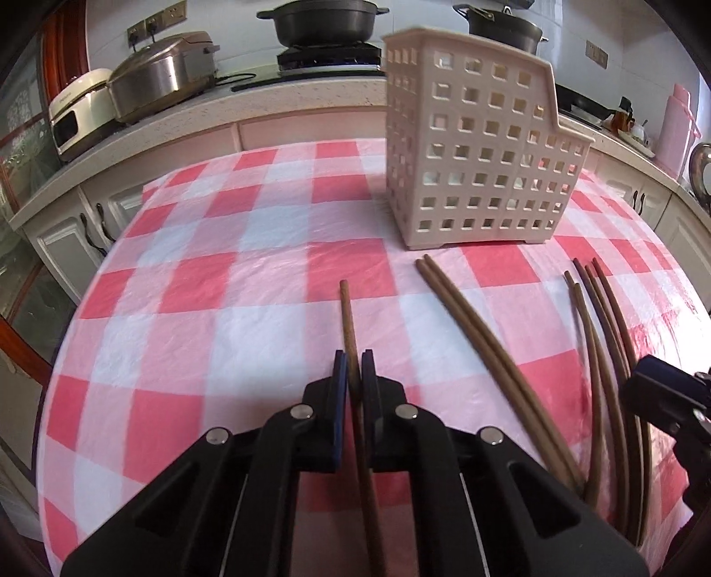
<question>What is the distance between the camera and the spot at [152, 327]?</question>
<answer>I'd say 0.152 m.</answer>
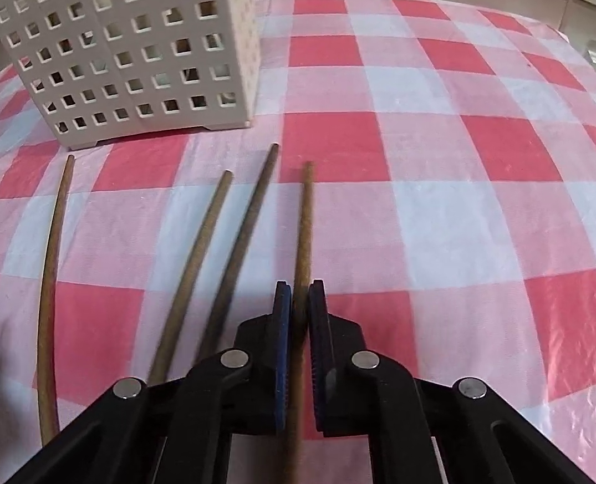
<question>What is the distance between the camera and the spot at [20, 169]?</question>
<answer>I'd say 0.195 m.</answer>
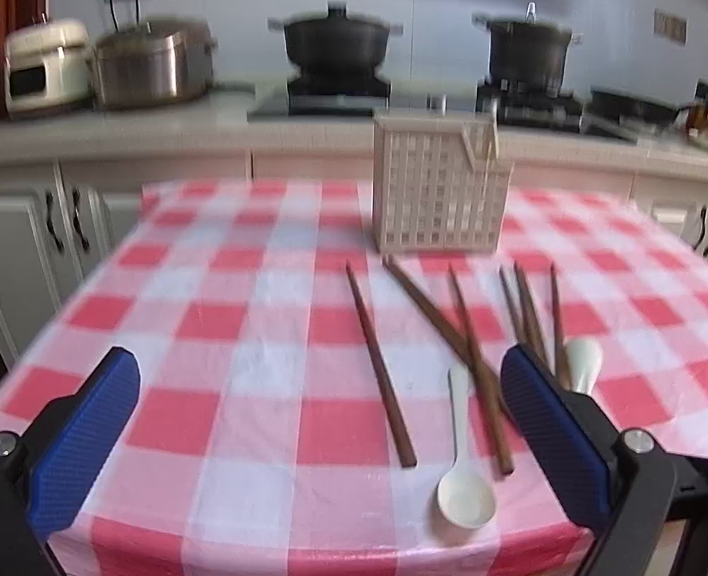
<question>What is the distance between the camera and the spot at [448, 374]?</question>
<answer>I'd say 0.323 m.</answer>
